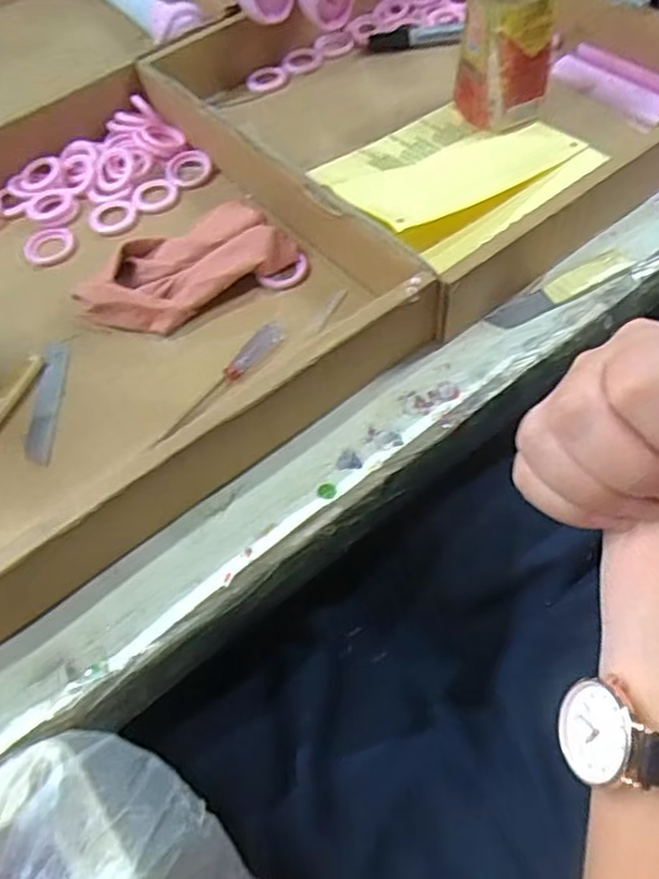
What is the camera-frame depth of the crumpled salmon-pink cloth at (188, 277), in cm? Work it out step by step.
Edge pixels: (92, 320), (270, 221)
Actual size across the view ≈ 14.5 cm
Size in pixels = √((270 − 92)² + (320 − 221)²) = 204 px
Focal length ≈ 690 px
Distance from the camera = focal length × actual size / size in pixels = 690 × 14.5 / 204 = 49.0 cm
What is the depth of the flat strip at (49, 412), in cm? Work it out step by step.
Edge pixels: (58, 343), (34, 463)
Actual size across the view ≈ 8.0 cm
Size in pixels = √((58 − 34)² + (463 − 343)²) = 122 px
Distance from the camera = focal length × actual size / size in pixels = 690 × 8.0 / 122 = 45.2 cm
